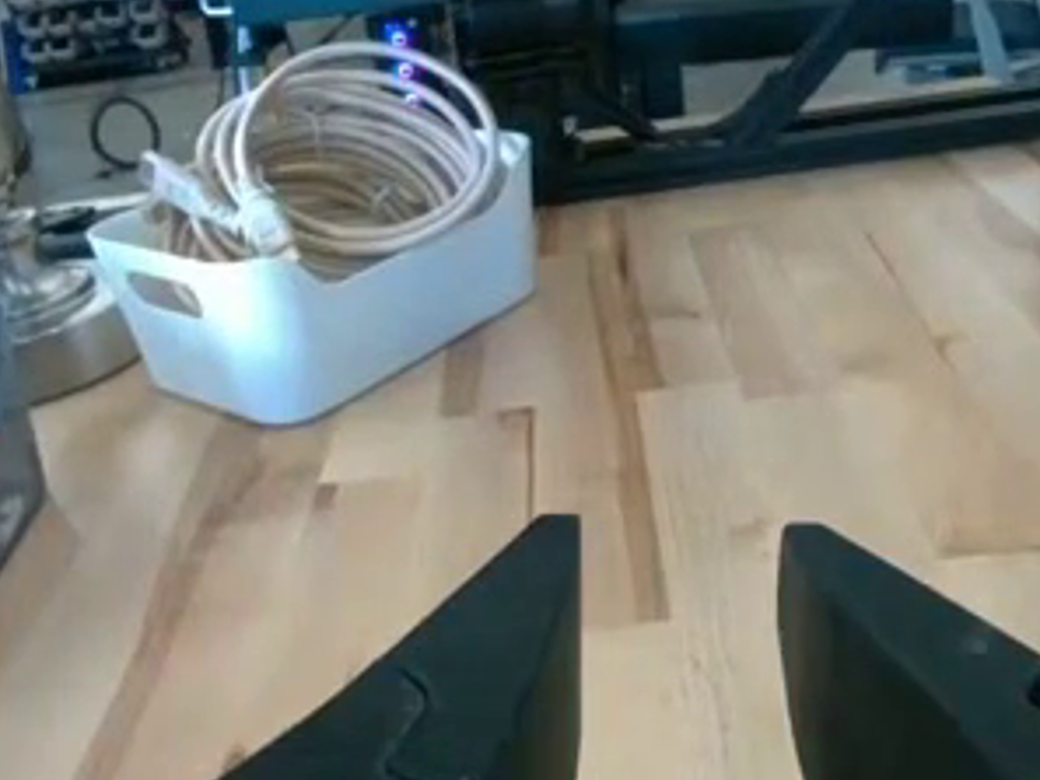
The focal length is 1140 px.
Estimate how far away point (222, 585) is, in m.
0.387
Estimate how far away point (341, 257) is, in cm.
49.6
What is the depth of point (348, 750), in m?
0.064
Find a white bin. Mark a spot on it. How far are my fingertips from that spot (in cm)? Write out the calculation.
Where the fingertips would meet: at (682, 570), depth ≈ 11.0 cm
White bin: at (292, 344), depth ≈ 47.0 cm
Ahead = object depth - fingertip depth = 47.0 - 11.0 = 36.0 cm
Right of the fingertips ≈ -12.8 cm
Down from the fingertips ≈ -3.1 cm
Straight-line distance = √(ahead² + right² + down²) = √(36.0² + (-12.8)² + (-3.1)²) = 38.3 cm
